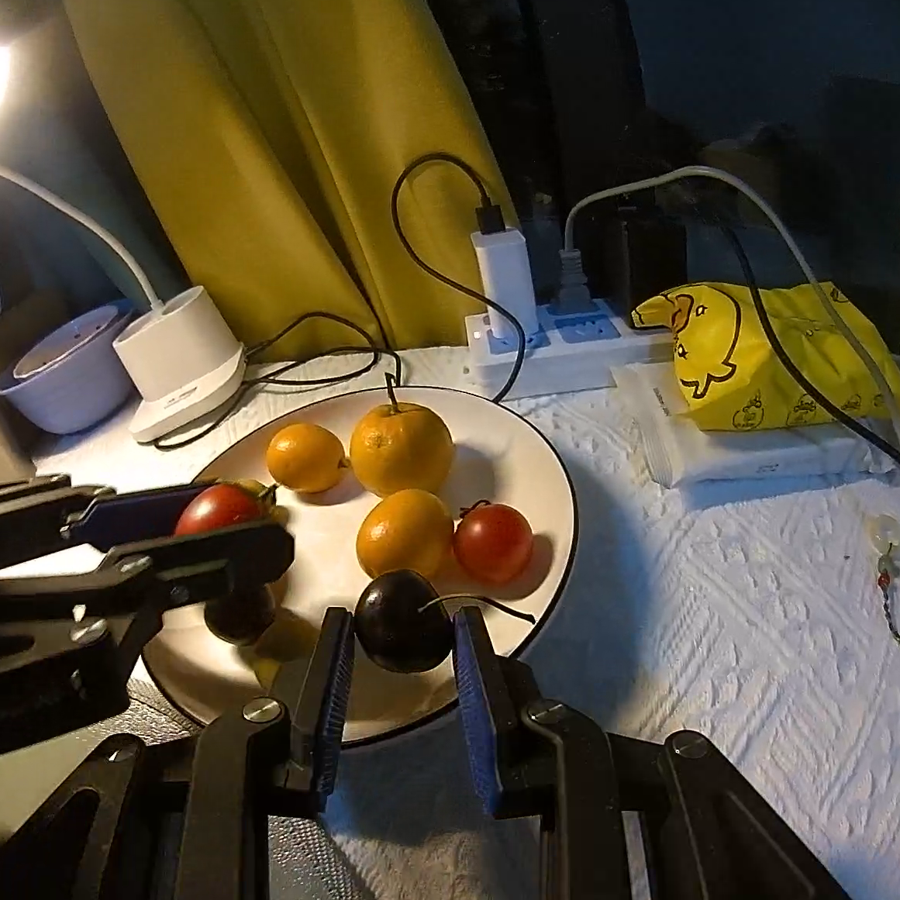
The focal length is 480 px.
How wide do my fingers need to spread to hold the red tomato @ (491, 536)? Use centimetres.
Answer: 2.7 cm
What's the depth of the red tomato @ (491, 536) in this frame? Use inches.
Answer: 6.1 in
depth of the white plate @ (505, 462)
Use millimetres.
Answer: 198 mm
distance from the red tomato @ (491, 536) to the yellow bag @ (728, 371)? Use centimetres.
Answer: 12.2 cm
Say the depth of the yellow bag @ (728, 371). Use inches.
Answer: 6.2 in
